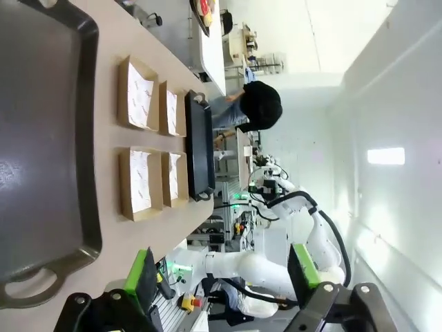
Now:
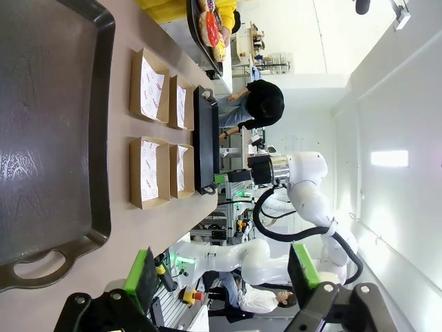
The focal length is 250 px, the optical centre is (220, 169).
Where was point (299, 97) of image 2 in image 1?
[293, 96]
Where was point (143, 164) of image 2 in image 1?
[133, 174]
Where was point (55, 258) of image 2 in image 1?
[46, 276]
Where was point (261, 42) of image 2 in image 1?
[254, 43]
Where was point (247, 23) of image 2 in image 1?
[239, 24]
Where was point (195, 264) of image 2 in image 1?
[193, 271]
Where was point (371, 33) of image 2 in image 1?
[364, 31]
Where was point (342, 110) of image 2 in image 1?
[337, 109]
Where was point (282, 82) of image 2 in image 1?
[276, 83]
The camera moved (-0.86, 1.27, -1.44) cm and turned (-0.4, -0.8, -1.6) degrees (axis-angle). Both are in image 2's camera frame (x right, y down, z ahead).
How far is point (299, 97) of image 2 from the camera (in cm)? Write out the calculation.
In image 1: (293, 96)
Lens distortion: too large to triangulate
Depth by eye ≈ 451.8 cm
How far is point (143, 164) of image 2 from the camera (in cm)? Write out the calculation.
In image 1: (133, 174)
Lens distortion: small
Corrected for the turn = (133, 174) rotated by (0.4, 0.8, 1.6) degrees = (137, 170)
Disparity in x = 137 - 143 = -6 px, too small to triangulate
Depth by eye ≈ 52.4 cm
